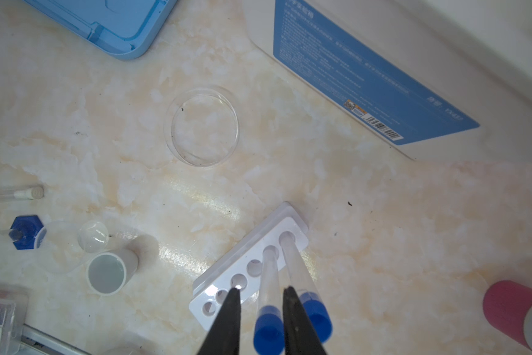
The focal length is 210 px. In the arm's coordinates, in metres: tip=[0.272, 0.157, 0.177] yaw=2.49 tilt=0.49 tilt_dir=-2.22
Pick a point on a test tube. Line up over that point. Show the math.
Test tube: at (323, 323)
Going straight down, the gripper lands at: (257, 300)
Offset right in the image ~ 0.025 m
Offset up in the image ~ -0.002 m
Image right, in the arm's axes = (cos(yaw), sin(yaw)) = (cos(2.49), sin(2.49)) = (-0.795, 0.606)
Image up, in the arm's axes = (-sin(yaw), cos(yaw)) = (-0.606, -0.795)
Move = offset right * image right + offset up * image up = 0.025 * (-0.795, 0.606) + (-0.002) * (-0.606, -0.795) = (-0.019, 0.017) m
Target = tip + move = (0.272, 0.157) + (-0.019, 0.017) = (0.253, 0.174) m
Length of the move = sqrt((-0.019)**2 + 0.017**2) = 0.025 m
Already lined up (within 0.02 m)? 0.025 >= 0.02, so no
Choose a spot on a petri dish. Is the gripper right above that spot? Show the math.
Petri dish: at (201, 123)
Going straight down, the gripper lands at: (257, 300)
Offset right in the image ~ -0.072 m
Offset up in the image ~ 0.126 m
Image right, in the arm's axes = (cos(yaw), sin(yaw)) = (cos(2.49), sin(2.49)) = (-0.795, 0.606)
Image up, in the arm's axes = (-sin(yaw), cos(yaw)) = (-0.606, -0.795)
Move = offset right * image right + offset up * image up = -0.072 * (-0.795, 0.606) + 0.126 * (-0.606, -0.795) = (-0.019, -0.144) m
Target = tip + move = (0.272, 0.157) + (-0.019, -0.144) = (0.253, 0.013) m
Length of the move = sqrt((-0.019)**2 + (-0.144)**2) = 0.145 m
Lined up (within 0.02 m)? 0.145 >= 0.02, so no
